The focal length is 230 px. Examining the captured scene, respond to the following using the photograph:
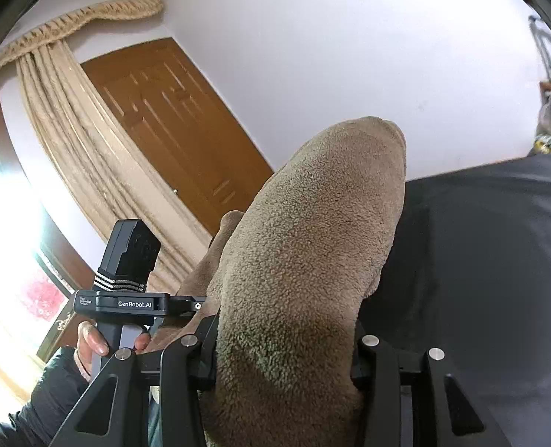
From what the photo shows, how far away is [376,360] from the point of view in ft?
0.21

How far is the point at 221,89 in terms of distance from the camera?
1443 millimetres

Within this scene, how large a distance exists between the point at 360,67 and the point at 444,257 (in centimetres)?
115.8

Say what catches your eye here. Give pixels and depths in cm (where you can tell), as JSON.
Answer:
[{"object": "white wall", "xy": [313, 50], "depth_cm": 97.1}, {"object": "bright window", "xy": [2, 235]}, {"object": "brown panelled door", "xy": [165, 124], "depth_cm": 117.4}]

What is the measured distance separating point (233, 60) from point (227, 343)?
164.0 cm

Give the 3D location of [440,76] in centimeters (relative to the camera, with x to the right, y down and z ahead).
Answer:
(78.9, -73.1, 71.8)

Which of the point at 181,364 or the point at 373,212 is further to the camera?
the point at 373,212

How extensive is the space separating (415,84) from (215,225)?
52.54 inches

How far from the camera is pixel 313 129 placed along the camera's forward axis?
1.33 meters

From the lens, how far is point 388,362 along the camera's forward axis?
0.06 meters

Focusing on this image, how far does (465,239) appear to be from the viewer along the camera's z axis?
0.16m

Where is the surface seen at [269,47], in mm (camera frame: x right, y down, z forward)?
(-39, -1045, 1067)

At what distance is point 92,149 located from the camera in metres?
0.75

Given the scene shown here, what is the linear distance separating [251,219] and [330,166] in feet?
0.13

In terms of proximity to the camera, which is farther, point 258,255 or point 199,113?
point 199,113

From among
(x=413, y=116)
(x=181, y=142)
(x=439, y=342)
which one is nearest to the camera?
(x=439, y=342)

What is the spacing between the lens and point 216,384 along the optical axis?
2.39 inches

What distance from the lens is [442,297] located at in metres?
0.14
